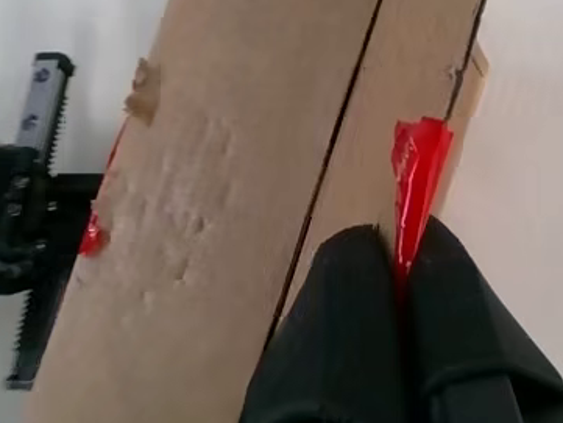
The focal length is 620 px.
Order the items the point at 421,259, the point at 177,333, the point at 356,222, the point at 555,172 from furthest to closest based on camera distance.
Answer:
1. the point at 555,172
2. the point at 177,333
3. the point at 356,222
4. the point at 421,259

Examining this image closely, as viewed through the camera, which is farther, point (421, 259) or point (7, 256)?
point (7, 256)

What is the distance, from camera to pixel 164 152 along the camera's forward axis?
0.144 m

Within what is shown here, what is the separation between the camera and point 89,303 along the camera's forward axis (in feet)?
0.483

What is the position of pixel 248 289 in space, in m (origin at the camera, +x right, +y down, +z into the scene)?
(-0.007, 0.016, 0.127)

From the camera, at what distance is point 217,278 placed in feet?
0.431

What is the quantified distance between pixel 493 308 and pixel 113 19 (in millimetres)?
266

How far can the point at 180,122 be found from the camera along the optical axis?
14.3 centimetres

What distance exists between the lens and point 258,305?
12.6 centimetres

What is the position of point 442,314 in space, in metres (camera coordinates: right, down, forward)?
(0.017, 0.011, 0.066)

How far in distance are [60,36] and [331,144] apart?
223mm

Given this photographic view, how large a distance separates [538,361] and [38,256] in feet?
0.597

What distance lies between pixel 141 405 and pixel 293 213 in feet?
0.173

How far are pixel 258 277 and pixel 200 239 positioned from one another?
1.7 cm

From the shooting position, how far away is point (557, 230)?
0.613ft

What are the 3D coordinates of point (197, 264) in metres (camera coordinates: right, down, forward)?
(-0.018, 0.011, 0.135)

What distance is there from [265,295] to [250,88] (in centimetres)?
4.6

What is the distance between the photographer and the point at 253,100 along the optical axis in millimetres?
136

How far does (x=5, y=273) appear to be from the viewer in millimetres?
212

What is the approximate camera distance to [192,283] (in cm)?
13.5

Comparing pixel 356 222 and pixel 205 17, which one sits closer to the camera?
pixel 356 222

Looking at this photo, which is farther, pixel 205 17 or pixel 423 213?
pixel 205 17

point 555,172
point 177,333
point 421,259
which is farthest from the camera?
point 555,172
